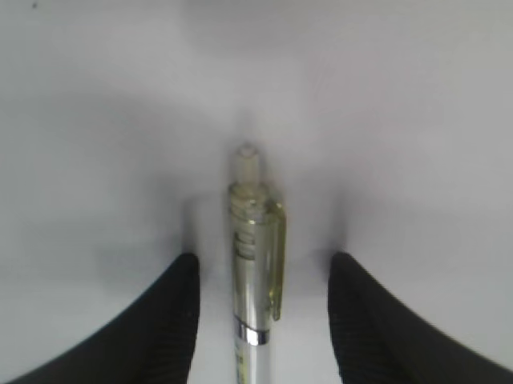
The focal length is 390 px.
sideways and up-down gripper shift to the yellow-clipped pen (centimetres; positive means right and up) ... (0, 2)
